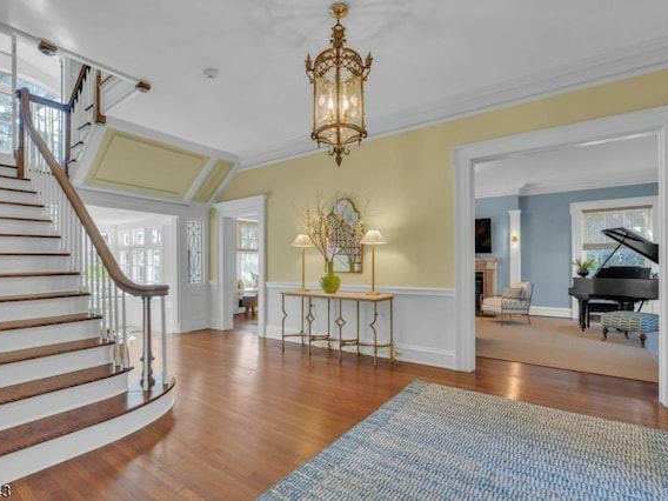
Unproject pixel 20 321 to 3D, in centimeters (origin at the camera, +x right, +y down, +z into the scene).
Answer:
(-253, 57, 282)

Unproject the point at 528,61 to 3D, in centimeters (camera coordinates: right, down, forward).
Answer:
(172, -167, 323)

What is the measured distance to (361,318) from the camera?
4.68 meters

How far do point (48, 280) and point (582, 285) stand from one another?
23.4 ft

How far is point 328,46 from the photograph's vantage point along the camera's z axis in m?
2.93

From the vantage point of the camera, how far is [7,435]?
208 centimetres

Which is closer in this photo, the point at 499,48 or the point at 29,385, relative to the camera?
the point at 29,385

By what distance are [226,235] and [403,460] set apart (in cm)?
510

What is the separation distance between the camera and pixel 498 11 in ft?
8.39

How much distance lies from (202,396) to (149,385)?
19.2 inches

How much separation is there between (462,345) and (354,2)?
3325mm

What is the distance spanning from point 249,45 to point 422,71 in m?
1.58

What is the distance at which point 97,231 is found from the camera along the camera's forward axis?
10.0 feet

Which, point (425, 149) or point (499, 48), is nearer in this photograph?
point (499, 48)

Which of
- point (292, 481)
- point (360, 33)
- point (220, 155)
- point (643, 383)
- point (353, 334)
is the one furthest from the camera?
point (220, 155)

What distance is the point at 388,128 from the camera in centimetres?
442

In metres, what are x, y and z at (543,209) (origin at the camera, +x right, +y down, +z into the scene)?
(4.58, -0.89, 8.00)

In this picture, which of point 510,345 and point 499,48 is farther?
point 510,345

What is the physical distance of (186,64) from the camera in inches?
126

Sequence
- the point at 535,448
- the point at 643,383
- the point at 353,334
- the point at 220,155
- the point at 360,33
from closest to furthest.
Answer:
the point at 535,448 < the point at 360,33 < the point at 643,383 < the point at 353,334 < the point at 220,155

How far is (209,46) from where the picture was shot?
2.94 meters

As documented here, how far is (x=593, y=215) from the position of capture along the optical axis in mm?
7624

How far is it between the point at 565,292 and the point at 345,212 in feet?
18.8
